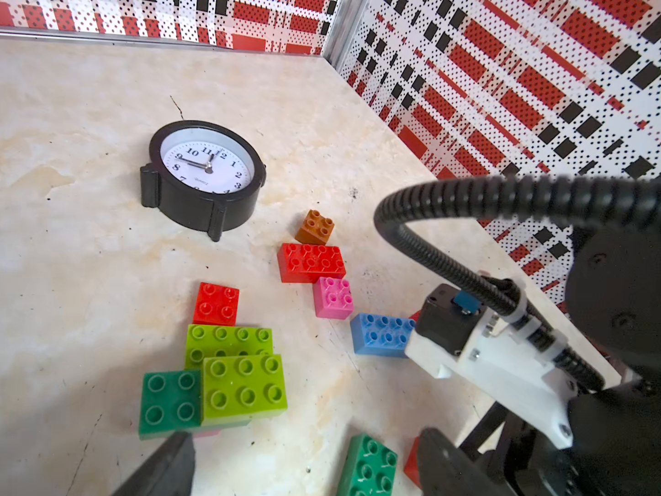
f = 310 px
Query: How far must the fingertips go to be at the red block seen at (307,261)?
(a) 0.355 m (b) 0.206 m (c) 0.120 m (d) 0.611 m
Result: (b) 0.206 m
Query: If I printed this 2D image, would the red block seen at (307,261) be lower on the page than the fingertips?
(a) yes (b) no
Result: (b) no
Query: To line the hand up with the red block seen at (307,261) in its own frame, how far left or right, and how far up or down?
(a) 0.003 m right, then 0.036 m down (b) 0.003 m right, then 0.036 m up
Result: (a) 0.003 m right, then 0.036 m down
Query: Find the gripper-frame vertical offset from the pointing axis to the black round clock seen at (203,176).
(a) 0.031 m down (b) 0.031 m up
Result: (b) 0.031 m up
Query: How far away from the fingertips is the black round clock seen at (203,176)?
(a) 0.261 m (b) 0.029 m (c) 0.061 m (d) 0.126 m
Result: (a) 0.261 m
